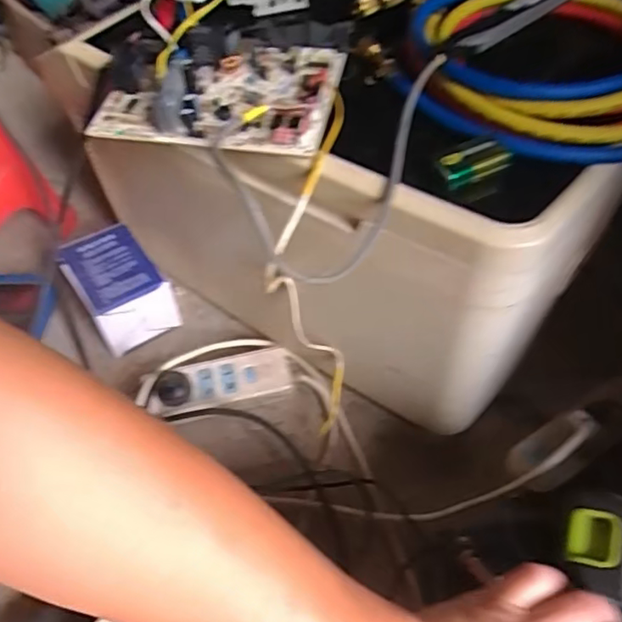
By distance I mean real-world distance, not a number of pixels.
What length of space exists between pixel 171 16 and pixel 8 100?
72.9cm

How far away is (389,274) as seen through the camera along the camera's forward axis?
1.347 feet

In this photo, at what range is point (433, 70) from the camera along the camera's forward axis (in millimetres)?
389

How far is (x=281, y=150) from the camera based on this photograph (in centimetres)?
39.4

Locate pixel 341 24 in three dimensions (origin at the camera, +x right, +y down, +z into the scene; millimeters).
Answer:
(27, -259, 520)

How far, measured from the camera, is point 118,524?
0.650 ft

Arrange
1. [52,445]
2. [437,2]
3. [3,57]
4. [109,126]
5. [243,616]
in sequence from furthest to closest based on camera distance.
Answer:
[3,57]
[437,2]
[109,126]
[243,616]
[52,445]

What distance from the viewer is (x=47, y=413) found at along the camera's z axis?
0.619 feet

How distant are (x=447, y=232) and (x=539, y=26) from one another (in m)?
0.224

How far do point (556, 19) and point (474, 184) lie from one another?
0.628 feet

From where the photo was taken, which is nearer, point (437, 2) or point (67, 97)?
point (437, 2)

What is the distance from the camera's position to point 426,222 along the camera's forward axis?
362mm

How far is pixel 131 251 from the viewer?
2.131 feet

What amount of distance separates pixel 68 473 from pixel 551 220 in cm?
30.1

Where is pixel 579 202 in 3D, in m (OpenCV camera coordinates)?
(0.171, -0.069, 0.368)

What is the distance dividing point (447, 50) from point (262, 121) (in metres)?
0.133

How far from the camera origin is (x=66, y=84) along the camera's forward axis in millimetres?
536

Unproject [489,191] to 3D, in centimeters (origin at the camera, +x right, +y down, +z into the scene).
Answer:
(11.8, -7.9, 38.1)

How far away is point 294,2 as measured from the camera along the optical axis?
0.501 metres

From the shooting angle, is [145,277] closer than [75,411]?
No

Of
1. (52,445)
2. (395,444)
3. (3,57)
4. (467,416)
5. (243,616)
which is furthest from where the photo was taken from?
(3,57)

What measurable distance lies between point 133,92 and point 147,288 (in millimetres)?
235

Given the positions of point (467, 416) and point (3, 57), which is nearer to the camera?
point (467, 416)
